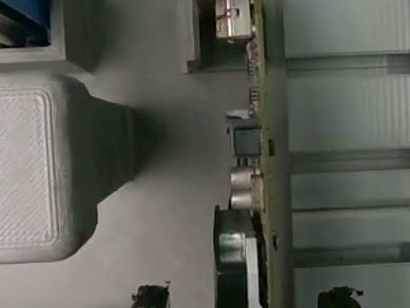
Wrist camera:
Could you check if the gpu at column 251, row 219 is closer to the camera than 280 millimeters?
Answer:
yes
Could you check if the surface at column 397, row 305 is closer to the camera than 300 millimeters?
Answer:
yes
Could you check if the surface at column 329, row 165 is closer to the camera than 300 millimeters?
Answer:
yes
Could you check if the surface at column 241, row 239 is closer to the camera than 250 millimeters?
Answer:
yes
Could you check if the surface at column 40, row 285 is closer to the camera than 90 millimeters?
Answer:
no
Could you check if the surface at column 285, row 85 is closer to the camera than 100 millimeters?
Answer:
no
